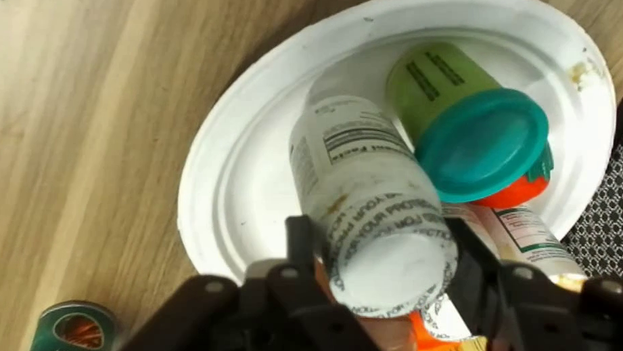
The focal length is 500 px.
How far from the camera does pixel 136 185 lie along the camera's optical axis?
0.243m

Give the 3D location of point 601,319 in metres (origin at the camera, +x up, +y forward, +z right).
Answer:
(-0.033, 0.117, 0.066)

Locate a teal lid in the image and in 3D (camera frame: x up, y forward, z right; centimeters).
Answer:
(480,143), at (1.2, 19.2, 6.4)

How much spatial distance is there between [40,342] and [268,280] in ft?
0.693

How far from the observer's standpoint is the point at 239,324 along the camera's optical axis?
113 mm

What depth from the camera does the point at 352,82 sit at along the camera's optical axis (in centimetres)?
22.2

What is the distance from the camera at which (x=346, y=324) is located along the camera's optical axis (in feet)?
0.320

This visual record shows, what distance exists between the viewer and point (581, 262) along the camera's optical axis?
0.287 meters

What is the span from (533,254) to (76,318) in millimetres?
243

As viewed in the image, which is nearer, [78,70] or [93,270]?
[78,70]

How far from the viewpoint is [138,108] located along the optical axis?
0.716 feet

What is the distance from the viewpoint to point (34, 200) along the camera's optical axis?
23.8 cm

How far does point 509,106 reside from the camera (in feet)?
0.603

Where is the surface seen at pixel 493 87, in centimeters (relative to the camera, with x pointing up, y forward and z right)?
(3.3, 19.1, 6.8)

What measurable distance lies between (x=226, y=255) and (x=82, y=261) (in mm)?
82

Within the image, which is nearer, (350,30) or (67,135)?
(350,30)

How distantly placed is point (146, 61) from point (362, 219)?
12.1 centimetres

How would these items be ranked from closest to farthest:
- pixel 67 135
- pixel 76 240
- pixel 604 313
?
1. pixel 604 313
2. pixel 67 135
3. pixel 76 240
